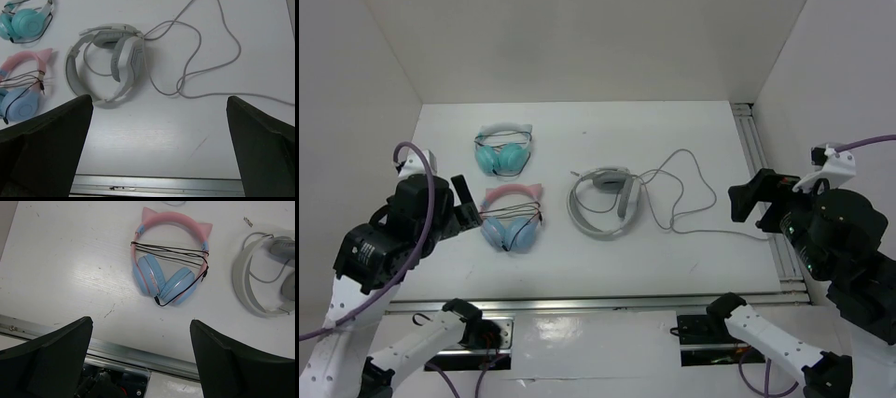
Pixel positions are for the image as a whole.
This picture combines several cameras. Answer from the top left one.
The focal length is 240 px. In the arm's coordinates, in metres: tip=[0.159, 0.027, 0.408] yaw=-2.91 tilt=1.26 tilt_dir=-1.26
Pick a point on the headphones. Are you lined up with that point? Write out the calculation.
Headphones: at (128, 61)
Going straight down, the gripper lands at: (210, 146)
Gap right in the picture ≈ -0.165 m
Gap up in the picture ≈ 0.179 m
Picture right, in the arm's axes = (cos(yaw), sin(yaw)) = (cos(-2.91), sin(-2.91)) = (-0.973, -0.230)
Picture up, in the arm's axes = (-sin(yaw), cos(yaw)) = (0.230, -0.973)
Move = gap right * picture right + gap up * picture up = -0.165 * (-0.973, -0.230) + 0.179 * (0.230, -0.973) = (0.202, -0.136) m
Goal = tip + move = (0.159, 0.027) + (0.202, -0.136) = (0.361, -0.109) m
Length of the move = sqrt(0.202^2 + (-0.136)^2) = 0.244 m
Lined up (within 0.02 m)? 0.244 >= 0.02, so no
